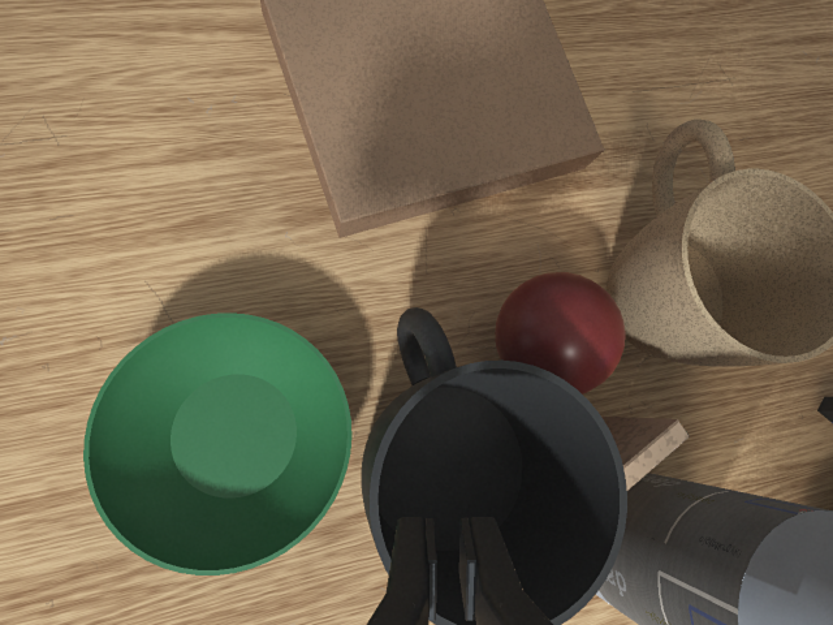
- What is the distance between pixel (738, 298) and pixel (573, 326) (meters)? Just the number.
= 0.126
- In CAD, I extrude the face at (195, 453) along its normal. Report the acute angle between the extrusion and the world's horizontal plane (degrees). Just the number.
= 90
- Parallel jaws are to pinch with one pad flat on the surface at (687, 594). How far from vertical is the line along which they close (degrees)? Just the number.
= 90
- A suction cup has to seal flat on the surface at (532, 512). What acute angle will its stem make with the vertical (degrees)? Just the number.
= 85
